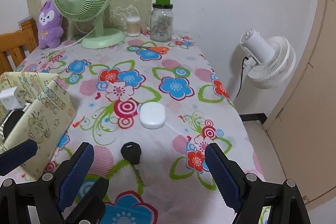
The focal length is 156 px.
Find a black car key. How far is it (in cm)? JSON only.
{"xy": [131, 153], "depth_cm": 23.0}
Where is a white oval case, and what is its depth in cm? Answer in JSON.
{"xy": [152, 115], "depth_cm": 26.8}
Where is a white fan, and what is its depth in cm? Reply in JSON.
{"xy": [267, 60], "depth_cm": 52.2}
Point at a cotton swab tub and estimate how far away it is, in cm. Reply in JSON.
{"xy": [133, 25], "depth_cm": 55.1}
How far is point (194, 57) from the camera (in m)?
0.458
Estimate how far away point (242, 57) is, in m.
0.736
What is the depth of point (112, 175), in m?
0.206
